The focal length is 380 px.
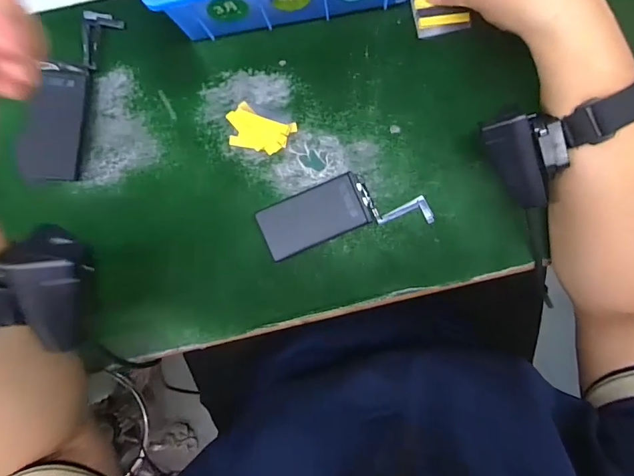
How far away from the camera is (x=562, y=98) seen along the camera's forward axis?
0.229m

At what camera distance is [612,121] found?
216mm

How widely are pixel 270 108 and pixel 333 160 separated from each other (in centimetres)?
6.7

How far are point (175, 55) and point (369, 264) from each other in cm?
23.4

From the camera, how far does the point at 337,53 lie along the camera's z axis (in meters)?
0.314

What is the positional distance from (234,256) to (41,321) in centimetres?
13.3

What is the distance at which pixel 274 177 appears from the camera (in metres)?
0.316

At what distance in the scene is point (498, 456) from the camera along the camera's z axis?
204 mm

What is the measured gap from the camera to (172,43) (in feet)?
1.065

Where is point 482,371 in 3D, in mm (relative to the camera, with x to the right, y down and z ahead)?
(108, 88, 240)

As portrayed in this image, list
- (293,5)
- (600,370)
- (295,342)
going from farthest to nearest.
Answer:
(295,342) > (293,5) > (600,370)

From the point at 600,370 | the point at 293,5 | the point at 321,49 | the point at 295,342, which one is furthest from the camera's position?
the point at 295,342

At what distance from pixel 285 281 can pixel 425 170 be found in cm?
14.7

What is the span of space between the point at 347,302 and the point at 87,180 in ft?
0.770

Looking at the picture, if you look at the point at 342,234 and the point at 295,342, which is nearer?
the point at 342,234

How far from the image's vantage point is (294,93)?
1.034ft

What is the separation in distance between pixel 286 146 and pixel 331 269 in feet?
0.352

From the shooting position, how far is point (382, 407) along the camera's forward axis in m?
0.243

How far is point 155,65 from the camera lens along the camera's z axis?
1.071 ft

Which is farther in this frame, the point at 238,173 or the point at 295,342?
the point at 295,342

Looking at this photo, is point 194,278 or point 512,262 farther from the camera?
point 194,278

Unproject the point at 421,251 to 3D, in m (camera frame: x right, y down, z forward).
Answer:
(0.086, 0.011, 0.304)

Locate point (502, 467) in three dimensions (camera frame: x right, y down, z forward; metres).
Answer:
(0.102, 0.126, 0.200)
